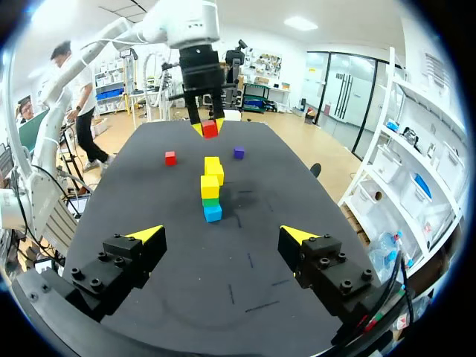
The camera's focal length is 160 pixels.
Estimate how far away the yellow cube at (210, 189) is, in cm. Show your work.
Real size ~ 4.0 cm
Edge pixels: (210, 175), (210, 198)
Size in pixels = 198 - 175 = 23 px
Depth = focal length * real size / size in pixels = 160 * 4.0 / 23 = 27.8 cm
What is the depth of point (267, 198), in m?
0.379
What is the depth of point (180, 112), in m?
3.368
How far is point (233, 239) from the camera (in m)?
0.280
